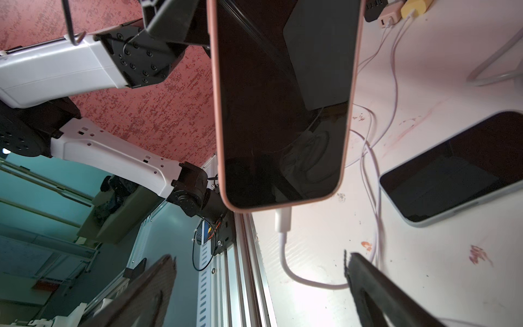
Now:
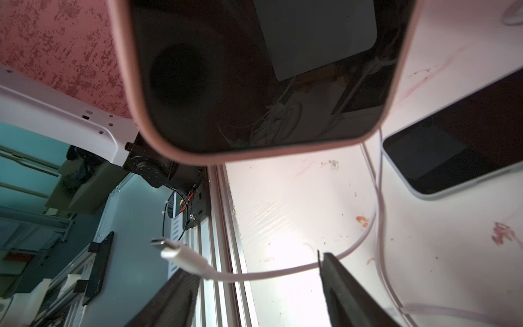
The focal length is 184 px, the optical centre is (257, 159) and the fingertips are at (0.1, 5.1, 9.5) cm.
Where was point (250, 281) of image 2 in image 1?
[272, 302]
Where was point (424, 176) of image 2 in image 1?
[413, 208]
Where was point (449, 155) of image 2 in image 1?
[432, 190]
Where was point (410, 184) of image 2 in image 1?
[403, 214]
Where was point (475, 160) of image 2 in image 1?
[451, 193]
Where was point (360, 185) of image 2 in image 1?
[363, 214]
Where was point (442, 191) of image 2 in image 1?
[428, 219]
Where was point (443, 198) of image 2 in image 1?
[429, 225]
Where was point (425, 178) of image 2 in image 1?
[414, 209]
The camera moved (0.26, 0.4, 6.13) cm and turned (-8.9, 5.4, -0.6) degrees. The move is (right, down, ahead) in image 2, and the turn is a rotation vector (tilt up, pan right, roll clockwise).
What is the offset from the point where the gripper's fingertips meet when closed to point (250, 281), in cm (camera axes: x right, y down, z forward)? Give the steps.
Same point in image 1: (272, 302)
Lens distortion: small, but non-square pixels can throw off triangulation
Depth by eye ≈ 23.7 cm
Right of the camera ≈ -0.9 cm
Down from the camera ≈ 14.7 cm
Offset = (right, down, depth) - fingertips = (-0.9, 14.7, 23.7) - (0.1, 5.1, 9.5) = (-1.0, 9.6, 14.2) cm
Between the fingers? no
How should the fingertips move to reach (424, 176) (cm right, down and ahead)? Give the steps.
Same point in image 1: (413, 208)
Lens distortion: small
With the camera's turn undone = (413, 208) rotated by (8.9, -5.4, 0.6) degrees = (381, 177)
Disparity in x = 381 - 424 = -43 px
Pixels from centre = 381 - 257 = 124 px
Depth = (focal length * move right - pixels from centre * move ahead) / disparity = (184 * 0.26 - 124 * 6.13) / (-43) = (47.84 - 760.12) / (-43) = -712.28 / (-43) = 16.6 cm
Right of the camera = (x - centre x) * depth / focal length = (424 - 257) * 16.6 / 184 = 15.1 cm
Down from the camera = (y - centre y) * depth / focal length = (176 - 159) * 16.6 / 184 = 1.5 cm
Offset = (right, down, depth) - fingertips = (15.1, 1.5, 16.6) - (0.1, 5.1, 9.5) = (15.0, -3.6, 7.1) cm
Between the fingers? no
